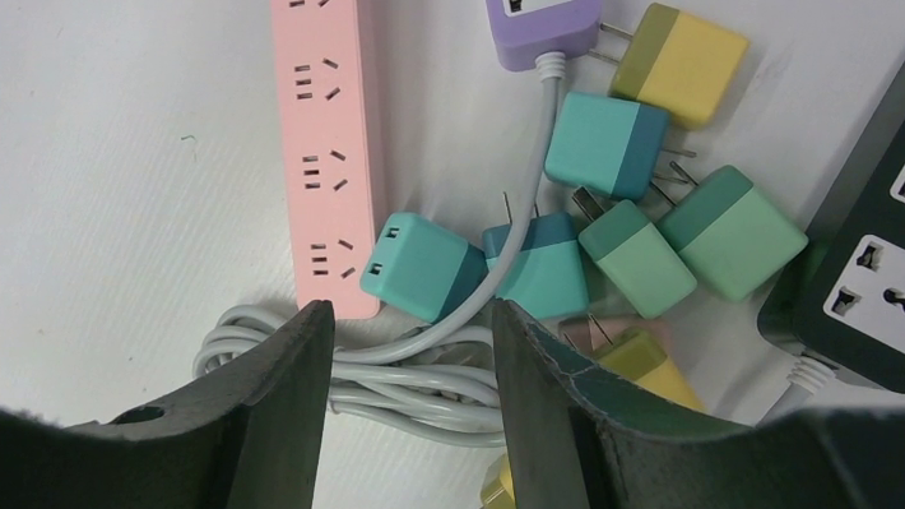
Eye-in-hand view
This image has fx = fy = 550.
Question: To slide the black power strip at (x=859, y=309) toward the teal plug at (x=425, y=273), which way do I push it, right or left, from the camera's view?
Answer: left

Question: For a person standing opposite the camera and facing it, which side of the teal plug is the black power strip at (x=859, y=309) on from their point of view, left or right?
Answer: left

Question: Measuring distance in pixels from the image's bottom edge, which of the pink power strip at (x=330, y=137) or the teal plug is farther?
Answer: the pink power strip

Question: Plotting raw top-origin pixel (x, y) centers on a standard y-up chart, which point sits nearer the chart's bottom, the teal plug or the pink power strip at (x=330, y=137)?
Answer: the pink power strip

